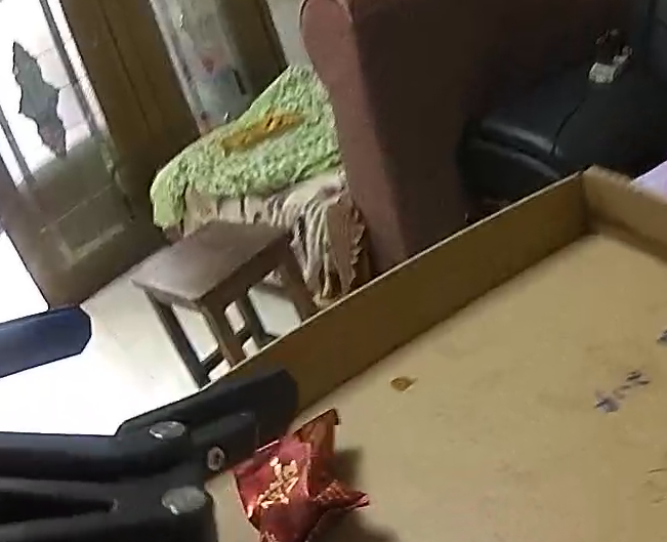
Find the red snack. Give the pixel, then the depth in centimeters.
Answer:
(293,488), 22.2 centimeters

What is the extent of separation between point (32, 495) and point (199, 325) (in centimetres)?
188.9

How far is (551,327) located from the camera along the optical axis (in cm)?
28.8

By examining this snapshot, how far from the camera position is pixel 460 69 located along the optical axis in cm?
129.9

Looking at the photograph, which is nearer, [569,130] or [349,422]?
[349,422]

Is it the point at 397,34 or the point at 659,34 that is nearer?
the point at 397,34

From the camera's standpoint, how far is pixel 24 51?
2.54 metres

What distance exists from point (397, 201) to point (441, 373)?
1076 millimetres

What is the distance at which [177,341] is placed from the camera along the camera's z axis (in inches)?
59.49

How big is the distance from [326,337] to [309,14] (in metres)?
1.10

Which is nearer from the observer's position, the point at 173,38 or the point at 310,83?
the point at 310,83

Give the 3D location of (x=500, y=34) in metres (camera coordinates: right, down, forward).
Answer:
(0.345, -0.546, 1.322)

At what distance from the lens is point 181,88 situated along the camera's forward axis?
303.9 cm

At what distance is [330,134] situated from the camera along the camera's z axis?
202.2 centimetres

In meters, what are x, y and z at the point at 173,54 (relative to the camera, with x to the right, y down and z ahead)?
(-0.834, -1.094, 2.981)

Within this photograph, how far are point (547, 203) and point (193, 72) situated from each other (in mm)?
3022

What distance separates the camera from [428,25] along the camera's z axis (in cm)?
122.5

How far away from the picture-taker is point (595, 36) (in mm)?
1456
